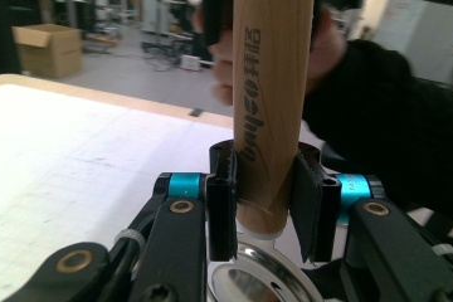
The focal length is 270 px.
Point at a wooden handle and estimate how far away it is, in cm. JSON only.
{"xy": [271, 22], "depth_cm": 6.9}
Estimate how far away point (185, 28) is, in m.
3.776
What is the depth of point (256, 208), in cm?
9.4
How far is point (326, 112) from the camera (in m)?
0.251
